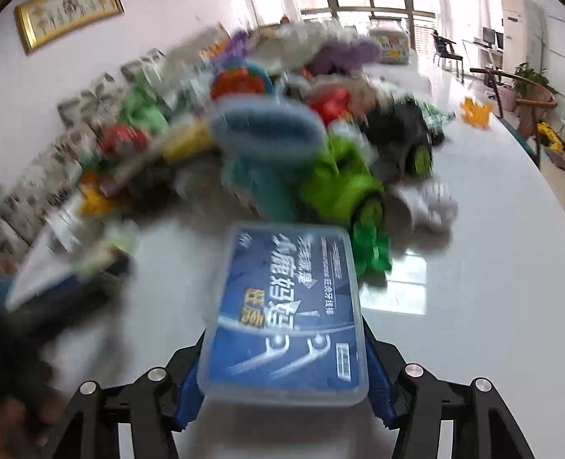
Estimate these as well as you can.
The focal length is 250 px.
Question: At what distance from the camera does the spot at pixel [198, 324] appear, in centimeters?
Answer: Approximately 14.0cm.

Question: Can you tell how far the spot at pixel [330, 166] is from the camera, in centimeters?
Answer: Approximately 12.8cm.

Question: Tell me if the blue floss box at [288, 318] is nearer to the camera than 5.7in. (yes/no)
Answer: Yes.

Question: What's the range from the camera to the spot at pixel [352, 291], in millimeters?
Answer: Approximately 95mm.

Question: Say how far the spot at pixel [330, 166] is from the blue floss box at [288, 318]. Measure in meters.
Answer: Approximately 0.080m.

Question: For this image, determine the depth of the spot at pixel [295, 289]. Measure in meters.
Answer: Approximately 0.094m.

